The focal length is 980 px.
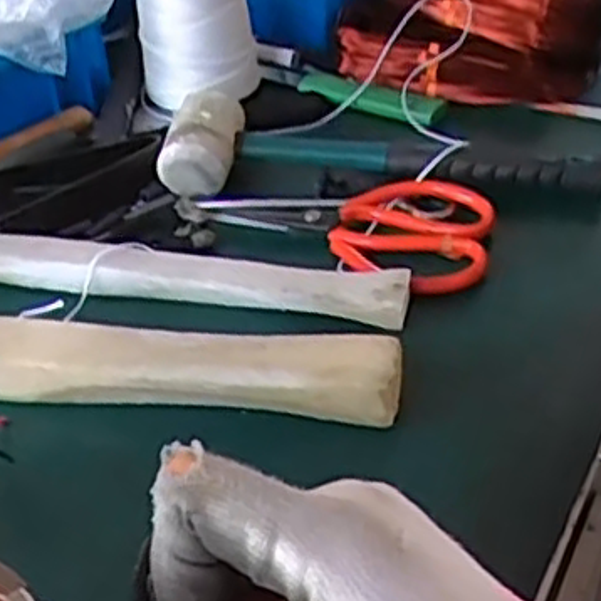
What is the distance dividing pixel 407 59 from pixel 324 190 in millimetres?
136

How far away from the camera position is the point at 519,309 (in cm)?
55.4

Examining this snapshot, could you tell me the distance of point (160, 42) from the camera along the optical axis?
2.307ft

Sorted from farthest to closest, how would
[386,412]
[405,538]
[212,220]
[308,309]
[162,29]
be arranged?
1. [162,29]
2. [212,220]
3. [308,309]
4. [386,412]
5. [405,538]

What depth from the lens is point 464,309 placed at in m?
0.555

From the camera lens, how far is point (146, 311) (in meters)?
0.573

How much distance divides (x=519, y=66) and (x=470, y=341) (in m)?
0.260

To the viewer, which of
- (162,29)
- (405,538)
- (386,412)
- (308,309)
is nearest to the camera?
(405,538)

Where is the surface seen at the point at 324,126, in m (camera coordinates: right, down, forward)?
(0.017, -0.125, 0.712)

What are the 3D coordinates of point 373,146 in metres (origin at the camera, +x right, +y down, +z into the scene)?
(0.048, -0.101, 0.650)

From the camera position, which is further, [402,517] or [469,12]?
[469,12]

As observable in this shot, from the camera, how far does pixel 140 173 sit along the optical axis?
645 millimetres

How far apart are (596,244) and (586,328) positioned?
69 millimetres

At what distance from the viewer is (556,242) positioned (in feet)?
1.974

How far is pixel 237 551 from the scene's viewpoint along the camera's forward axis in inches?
9.18

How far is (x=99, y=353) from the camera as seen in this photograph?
495 millimetres

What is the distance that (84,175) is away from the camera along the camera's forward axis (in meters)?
0.656

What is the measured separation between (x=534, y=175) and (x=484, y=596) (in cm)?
41.4

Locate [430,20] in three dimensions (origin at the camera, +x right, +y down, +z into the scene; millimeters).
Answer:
(96, -207, 733)

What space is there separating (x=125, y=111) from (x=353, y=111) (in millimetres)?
166

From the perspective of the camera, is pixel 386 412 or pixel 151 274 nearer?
pixel 386 412

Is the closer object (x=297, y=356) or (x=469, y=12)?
(x=297, y=356)

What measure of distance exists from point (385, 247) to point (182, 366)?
6.48 inches
